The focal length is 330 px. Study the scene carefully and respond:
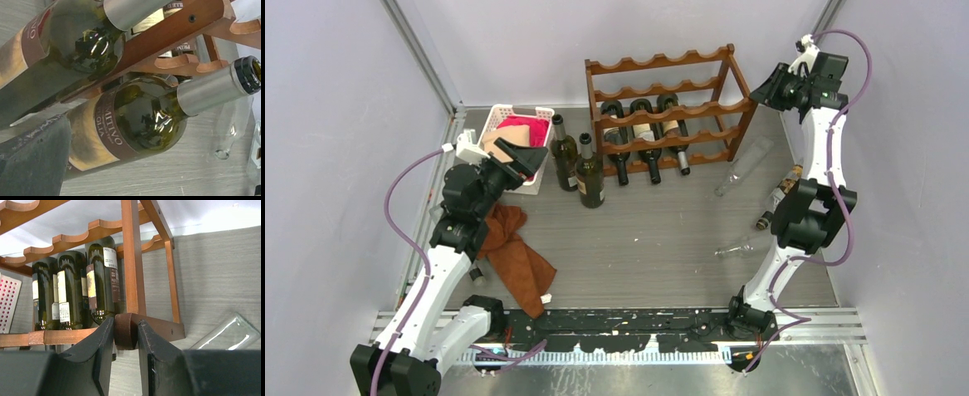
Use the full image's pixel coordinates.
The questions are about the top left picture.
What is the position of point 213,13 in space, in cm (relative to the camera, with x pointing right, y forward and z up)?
(7.4, 28.4, 7.6)

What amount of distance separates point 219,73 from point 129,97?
0.278 feet

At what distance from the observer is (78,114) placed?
0.33 m

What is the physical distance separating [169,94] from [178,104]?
0.01m

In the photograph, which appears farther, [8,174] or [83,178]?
[83,178]

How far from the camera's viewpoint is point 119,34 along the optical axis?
0.26 meters

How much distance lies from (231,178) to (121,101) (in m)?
0.51

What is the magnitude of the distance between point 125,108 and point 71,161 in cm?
9.5

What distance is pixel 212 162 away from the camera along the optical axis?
675mm

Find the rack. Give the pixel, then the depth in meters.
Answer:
[206, 13], 0.288 meters

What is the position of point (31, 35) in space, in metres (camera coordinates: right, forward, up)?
(-0.077, 0.269, 0.050)

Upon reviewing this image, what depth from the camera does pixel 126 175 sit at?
1.657 feet

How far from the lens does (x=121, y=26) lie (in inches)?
9.65

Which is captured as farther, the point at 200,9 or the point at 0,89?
the point at 0,89

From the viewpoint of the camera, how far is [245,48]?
3.193ft

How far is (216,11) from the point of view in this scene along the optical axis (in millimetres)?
282

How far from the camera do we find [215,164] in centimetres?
68.2

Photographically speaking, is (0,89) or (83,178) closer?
(0,89)
